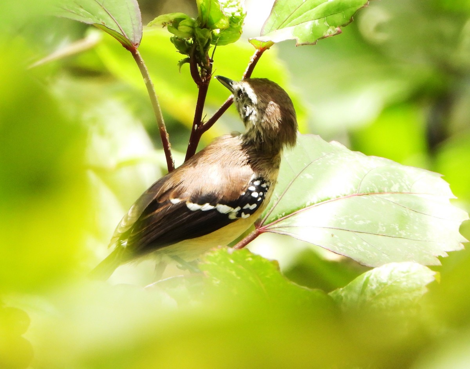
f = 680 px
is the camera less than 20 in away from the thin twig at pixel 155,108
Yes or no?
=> yes
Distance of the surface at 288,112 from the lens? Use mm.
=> 321
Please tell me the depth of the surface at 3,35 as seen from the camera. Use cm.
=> 13.4
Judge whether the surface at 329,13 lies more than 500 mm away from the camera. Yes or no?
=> no
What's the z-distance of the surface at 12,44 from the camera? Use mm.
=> 133
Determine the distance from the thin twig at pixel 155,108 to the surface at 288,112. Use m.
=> 0.096
